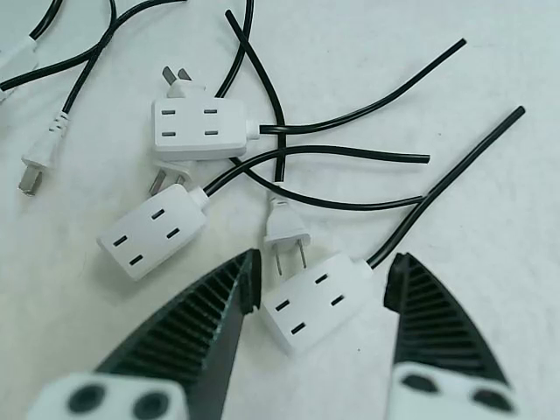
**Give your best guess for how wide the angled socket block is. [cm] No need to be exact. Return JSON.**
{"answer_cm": 3}

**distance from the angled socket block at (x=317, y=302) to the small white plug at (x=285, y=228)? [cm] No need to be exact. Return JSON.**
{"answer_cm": 4}

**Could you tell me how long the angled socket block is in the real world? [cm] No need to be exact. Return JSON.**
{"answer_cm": 6}

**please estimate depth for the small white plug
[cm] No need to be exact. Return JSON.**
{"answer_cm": 20}

